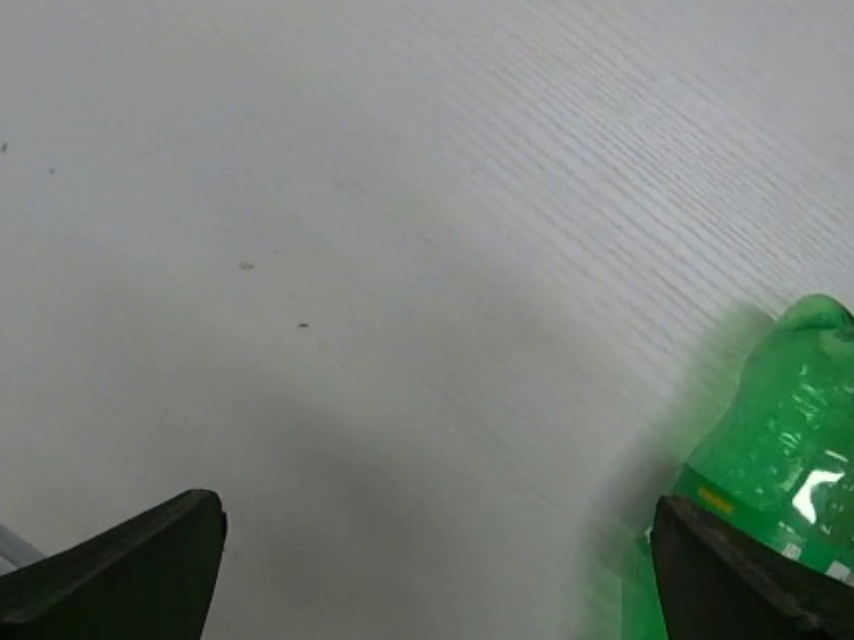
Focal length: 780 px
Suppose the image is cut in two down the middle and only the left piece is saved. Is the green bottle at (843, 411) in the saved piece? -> no
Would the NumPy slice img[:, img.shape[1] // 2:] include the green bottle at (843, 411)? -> yes
